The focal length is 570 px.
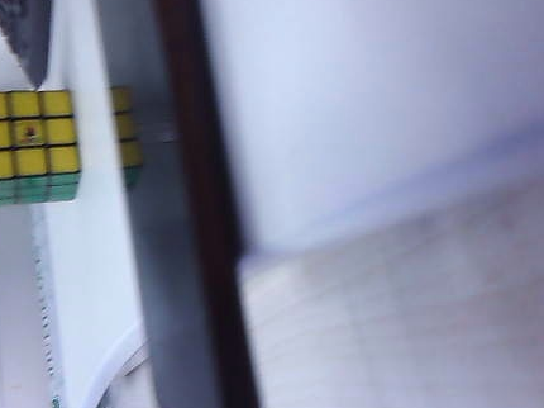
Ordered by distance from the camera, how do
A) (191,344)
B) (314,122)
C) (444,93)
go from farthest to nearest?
(191,344), (314,122), (444,93)

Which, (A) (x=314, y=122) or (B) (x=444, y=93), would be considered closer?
(B) (x=444, y=93)

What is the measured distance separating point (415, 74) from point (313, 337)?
152 mm

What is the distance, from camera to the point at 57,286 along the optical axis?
61.3 cm

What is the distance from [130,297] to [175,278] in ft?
0.449

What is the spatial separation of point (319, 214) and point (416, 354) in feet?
0.263

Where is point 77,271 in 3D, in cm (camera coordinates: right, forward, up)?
(-15.3, 44.5, -5.4)

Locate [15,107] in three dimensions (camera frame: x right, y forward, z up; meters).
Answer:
(-0.159, 0.349, 0.060)

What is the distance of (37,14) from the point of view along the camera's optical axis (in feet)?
1.373

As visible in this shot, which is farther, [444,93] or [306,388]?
[306,388]

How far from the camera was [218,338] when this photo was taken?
114 mm

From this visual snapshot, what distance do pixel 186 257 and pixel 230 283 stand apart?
1.4 centimetres

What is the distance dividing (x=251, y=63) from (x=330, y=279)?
100mm

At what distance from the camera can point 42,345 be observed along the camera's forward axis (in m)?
0.837

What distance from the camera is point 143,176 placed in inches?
6.23

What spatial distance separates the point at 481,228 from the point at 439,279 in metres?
0.020

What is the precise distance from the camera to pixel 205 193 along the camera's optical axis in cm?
12.3

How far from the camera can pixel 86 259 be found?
392 millimetres

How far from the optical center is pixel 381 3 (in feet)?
0.270

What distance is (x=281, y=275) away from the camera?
0.232 meters

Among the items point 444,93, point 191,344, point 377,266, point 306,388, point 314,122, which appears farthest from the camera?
point 306,388

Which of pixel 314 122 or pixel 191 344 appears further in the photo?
pixel 191 344

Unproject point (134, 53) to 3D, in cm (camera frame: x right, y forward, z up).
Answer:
(-3.8, 15.7, 4.1)
